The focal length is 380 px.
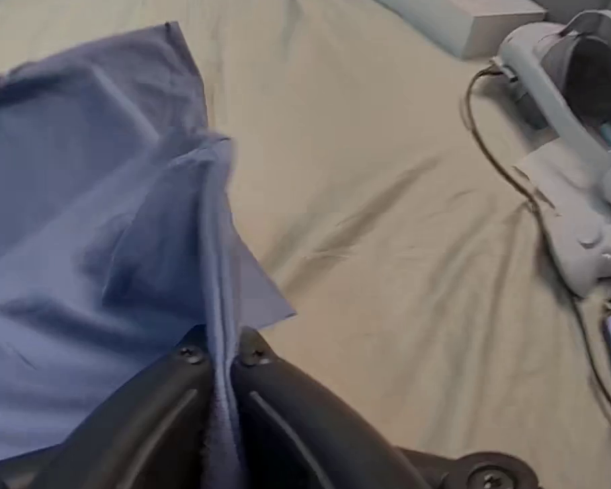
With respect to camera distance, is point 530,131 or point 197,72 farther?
point 530,131

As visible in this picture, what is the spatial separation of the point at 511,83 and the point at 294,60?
0.805 ft

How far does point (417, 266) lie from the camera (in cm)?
23.9

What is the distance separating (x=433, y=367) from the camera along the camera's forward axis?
8.06 inches

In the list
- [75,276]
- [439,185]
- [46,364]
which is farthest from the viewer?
[439,185]

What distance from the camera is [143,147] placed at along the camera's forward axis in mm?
224

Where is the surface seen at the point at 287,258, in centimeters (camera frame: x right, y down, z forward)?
(-1.0, 0.8, 22.5)

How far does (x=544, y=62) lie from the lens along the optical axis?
326 millimetres

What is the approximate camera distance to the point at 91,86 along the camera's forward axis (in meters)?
0.239

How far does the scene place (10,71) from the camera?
270mm

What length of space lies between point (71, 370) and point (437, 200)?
254 millimetres

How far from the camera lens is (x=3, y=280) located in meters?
0.166

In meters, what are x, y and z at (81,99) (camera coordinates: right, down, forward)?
(-0.166, -0.105, 0.237)

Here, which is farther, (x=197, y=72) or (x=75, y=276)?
(x=197, y=72)

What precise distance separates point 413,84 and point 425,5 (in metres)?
0.167

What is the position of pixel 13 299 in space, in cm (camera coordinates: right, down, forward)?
(-14.9, 3.6, 16.0)

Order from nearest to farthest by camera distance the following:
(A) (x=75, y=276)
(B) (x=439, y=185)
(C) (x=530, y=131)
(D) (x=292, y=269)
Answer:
(A) (x=75, y=276) < (D) (x=292, y=269) < (B) (x=439, y=185) < (C) (x=530, y=131)

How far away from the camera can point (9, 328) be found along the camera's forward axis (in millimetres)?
154

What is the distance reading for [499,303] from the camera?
23.4 centimetres

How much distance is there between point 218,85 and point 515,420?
0.331m

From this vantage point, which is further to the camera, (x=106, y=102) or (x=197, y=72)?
(x=197, y=72)

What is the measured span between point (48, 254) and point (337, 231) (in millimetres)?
173

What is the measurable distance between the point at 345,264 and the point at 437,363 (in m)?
0.079
